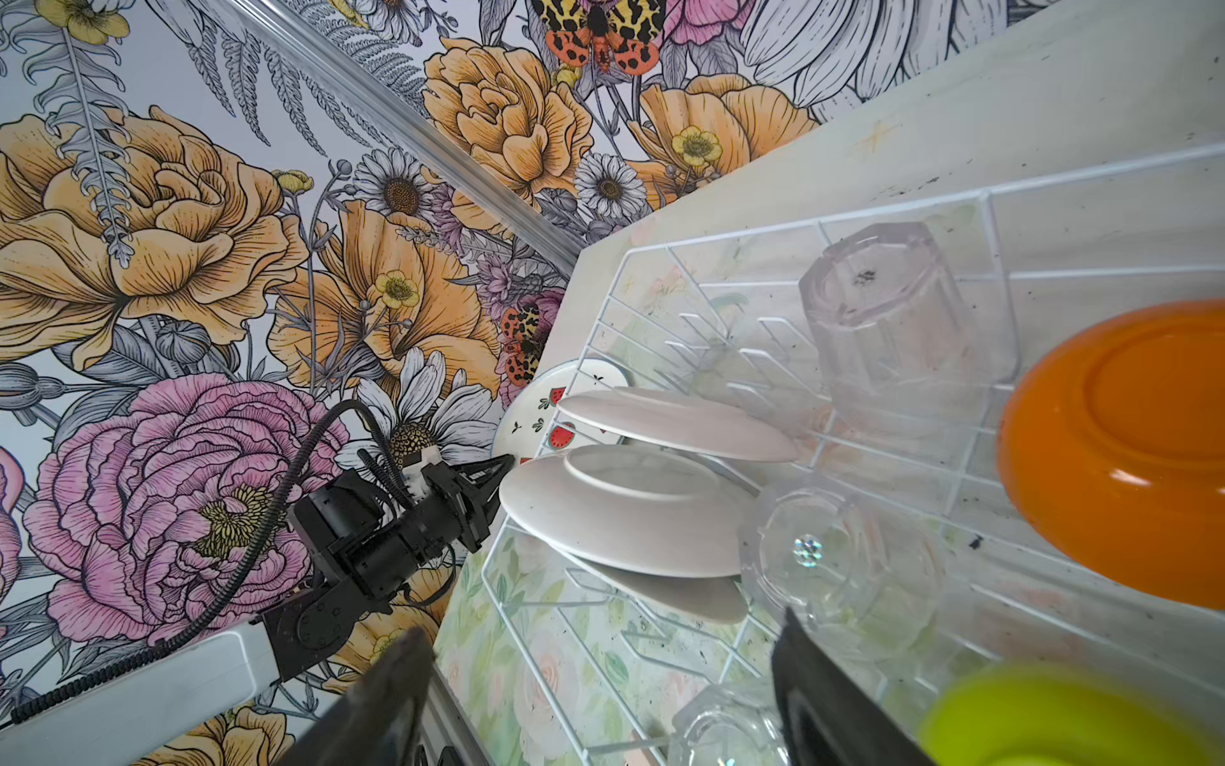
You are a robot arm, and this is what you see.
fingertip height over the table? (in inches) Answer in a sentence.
The tips are 9.5 inches up.
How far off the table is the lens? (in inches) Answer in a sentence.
It's 12.3 inches up.
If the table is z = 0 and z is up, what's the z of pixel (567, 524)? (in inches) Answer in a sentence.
Its height is 6.8 inches.
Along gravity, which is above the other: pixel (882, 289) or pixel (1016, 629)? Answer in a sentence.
It's pixel (882, 289).
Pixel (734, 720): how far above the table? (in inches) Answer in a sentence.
Its height is 4.4 inches.
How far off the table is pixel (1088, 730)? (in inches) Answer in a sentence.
Its height is 2.7 inches.
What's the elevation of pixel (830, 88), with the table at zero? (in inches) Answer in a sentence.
It's 0.7 inches up.
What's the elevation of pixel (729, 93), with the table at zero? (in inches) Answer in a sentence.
It's 2.8 inches up.
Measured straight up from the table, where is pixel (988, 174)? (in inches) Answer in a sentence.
It's 0.0 inches up.
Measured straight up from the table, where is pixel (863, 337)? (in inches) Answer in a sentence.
It's 4.1 inches up.
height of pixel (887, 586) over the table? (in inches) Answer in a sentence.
It's 4.4 inches up.
